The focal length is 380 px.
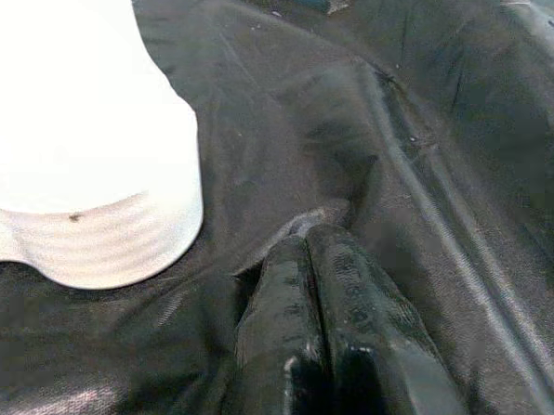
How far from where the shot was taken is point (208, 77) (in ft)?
0.634

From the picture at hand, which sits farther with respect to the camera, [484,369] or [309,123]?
[309,123]

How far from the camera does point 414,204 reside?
4.61 inches

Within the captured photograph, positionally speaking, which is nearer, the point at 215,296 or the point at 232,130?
the point at 215,296

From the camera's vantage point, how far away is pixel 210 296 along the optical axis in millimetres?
102

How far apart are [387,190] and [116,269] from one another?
0.277 feet

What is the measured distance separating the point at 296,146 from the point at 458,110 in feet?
0.243

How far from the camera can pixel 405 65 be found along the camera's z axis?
0.205 m

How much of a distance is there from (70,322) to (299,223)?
0.232ft

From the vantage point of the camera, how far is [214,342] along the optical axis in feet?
0.308

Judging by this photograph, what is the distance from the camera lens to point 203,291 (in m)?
0.104

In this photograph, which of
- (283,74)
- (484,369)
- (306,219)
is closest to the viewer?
(484,369)

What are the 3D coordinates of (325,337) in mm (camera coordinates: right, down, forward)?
(8, 21, 61)

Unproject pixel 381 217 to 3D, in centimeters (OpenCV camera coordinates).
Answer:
(3.2, 0.3, 11.7)

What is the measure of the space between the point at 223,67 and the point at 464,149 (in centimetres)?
12.8

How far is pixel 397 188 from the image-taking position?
12.3cm

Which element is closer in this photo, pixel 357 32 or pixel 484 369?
pixel 484 369

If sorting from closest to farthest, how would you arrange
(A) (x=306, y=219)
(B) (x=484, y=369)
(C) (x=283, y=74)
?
(B) (x=484, y=369) → (A) (x=306, y=219) → (C) (x=283, y=74)

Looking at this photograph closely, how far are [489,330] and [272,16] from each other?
24.0 cm

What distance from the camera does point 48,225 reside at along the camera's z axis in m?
0.083

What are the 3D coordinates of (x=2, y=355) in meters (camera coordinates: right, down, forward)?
(-0.066, 0.036, 0.092)

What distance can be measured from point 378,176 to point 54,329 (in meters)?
0.107

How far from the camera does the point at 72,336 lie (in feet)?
0.317
